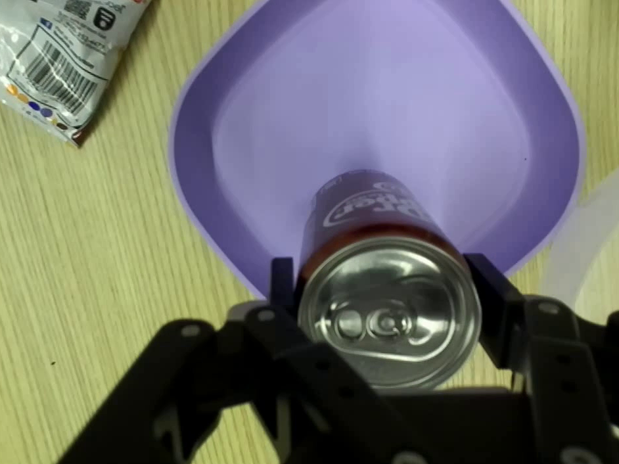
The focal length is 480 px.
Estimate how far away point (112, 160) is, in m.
0.275
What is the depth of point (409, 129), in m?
0.260
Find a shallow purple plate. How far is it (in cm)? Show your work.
Pixel: (407, 87)
Endpoints: (169, 155), (580, 119)
Span in pixels = sqrt((580 - 169)^2 + (155 - 119)^2) = 413 px
Real span ≈ 20.0 cm
Distance = focal length * real span / span in pixels = 480 * 20.0 / 413 = 23.2 cm
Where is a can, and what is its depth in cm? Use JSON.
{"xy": [389, 306], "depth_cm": 14.3}
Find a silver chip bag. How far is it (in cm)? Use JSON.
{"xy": [36, 48], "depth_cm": 24.3}
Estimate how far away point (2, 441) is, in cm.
32.4
